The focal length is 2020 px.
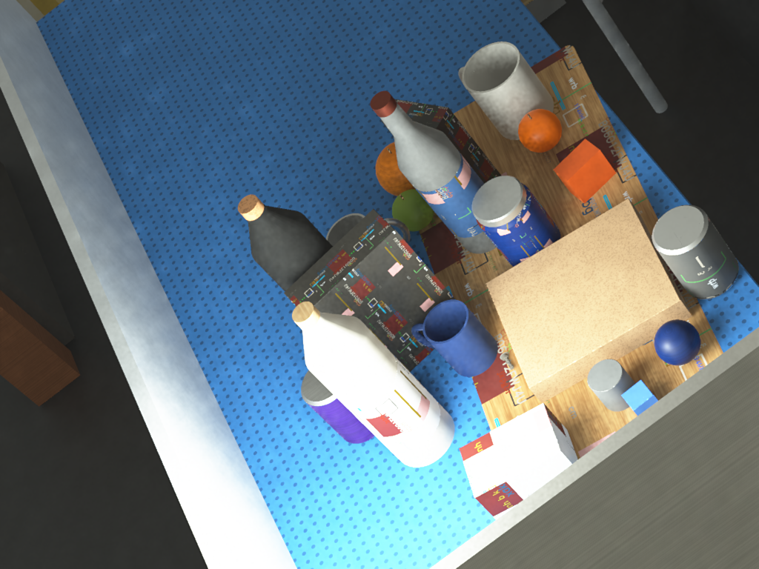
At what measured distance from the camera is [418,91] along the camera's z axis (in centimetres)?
301.9

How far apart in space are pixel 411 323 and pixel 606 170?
1.103 ft

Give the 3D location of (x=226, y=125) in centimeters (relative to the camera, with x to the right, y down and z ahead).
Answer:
(-24.3, -25.3, 320.4)

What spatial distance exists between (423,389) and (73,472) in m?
1.920

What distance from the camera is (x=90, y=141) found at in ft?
10.955

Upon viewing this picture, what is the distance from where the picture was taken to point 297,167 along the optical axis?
3062mm

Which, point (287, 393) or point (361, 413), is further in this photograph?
point (287, 393)

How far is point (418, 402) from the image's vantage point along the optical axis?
2546 mm

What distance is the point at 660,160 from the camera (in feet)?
13.064

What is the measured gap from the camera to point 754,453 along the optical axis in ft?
7.065

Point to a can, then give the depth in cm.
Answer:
(695, 252), 245.2 cm

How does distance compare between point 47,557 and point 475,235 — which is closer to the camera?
point 475,235

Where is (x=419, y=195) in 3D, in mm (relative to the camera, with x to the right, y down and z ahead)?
(55, -124, 2822)

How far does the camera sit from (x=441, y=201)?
2680 millimetres

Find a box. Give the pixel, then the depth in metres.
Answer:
(516,459), 2.449 metres

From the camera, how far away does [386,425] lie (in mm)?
2537

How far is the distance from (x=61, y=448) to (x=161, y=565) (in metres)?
0.474

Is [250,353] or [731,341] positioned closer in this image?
[731,341]

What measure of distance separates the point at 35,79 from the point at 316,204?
1.919 ft
